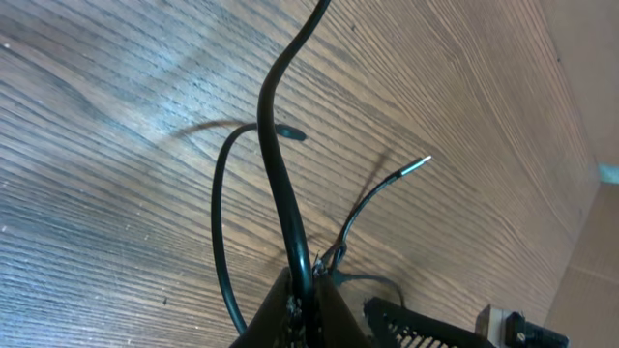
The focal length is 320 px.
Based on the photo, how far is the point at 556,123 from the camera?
512 mm

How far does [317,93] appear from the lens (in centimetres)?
24.3

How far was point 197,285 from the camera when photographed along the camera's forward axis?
0.718 feet

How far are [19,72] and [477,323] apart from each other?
37.1cm

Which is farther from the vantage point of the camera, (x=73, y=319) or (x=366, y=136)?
(x=366, y=136)

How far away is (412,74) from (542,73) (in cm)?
28.6

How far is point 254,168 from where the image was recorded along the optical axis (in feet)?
0.741

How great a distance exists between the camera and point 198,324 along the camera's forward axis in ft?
0.737

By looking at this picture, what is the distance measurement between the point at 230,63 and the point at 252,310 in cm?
18.6

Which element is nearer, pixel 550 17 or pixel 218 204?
pixel 218 204

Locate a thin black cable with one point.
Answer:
(276, 165)

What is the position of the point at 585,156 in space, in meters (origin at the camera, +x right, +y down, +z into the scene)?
(0.556, -0.037, 0.628)

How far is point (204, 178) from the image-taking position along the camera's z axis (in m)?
0.207

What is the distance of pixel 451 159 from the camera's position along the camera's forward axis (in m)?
0.362

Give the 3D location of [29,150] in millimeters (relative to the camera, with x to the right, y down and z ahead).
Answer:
(-140, -12, 155)

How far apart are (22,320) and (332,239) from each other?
0.686 feet

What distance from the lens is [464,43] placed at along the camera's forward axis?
335 millimetres

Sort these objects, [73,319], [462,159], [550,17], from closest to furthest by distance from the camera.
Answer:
[73,319] → [462,159] → [550,17]
